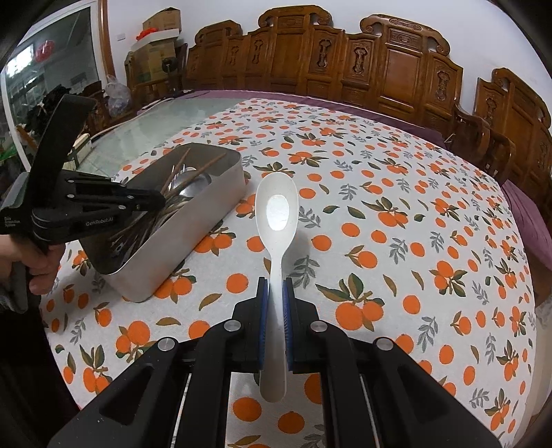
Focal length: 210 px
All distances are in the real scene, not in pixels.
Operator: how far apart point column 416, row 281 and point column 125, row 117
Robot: 84 inches
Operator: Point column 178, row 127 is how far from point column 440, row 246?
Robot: 25 inches
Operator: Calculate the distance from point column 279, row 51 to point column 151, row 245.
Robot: 58 inches
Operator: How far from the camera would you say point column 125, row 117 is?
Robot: 52 inches
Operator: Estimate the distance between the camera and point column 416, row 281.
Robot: 7 inches
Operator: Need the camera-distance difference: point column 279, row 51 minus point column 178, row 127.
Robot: 20 inches
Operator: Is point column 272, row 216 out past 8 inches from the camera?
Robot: nope
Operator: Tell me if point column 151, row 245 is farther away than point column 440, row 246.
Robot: nope
